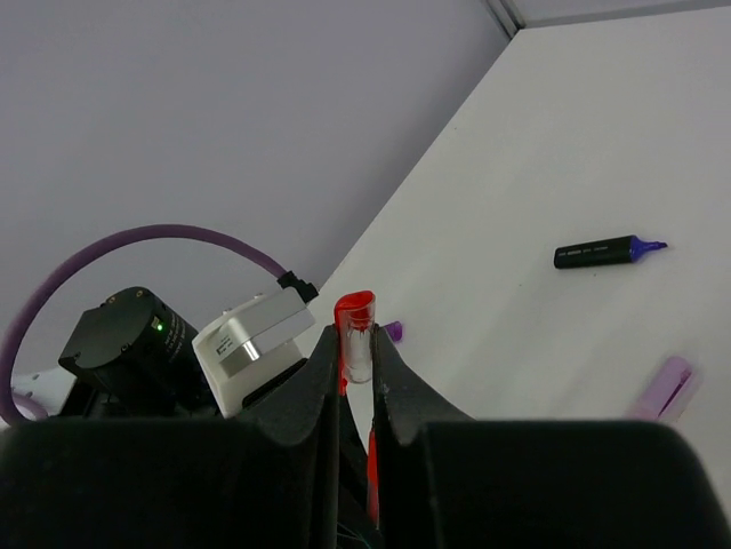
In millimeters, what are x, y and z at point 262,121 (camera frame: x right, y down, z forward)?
(-155, -236, 683)

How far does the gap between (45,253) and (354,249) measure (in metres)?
0.453

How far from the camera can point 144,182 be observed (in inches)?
25.43

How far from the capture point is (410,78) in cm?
75.7

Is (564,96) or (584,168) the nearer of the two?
(584,168)

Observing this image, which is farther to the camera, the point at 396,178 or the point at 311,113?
the point at 396,178

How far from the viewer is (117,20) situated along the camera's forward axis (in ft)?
1.842

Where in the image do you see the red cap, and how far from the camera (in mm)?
[355, 320], 140 mm

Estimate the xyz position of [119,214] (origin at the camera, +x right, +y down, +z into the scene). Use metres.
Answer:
(-0.356, -0.089, 0.648)

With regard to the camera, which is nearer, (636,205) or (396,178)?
(636,205)

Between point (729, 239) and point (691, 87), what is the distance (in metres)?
0.194

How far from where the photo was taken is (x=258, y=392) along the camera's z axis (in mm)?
244

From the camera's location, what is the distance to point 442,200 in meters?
0.650

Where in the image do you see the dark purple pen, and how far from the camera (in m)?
(609,251), 0.412 m

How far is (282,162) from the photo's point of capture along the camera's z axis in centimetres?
72.1

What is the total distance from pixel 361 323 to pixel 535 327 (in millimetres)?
349

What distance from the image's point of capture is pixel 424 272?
0.600 m

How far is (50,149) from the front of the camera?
582 mm

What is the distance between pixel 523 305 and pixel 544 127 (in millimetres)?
259
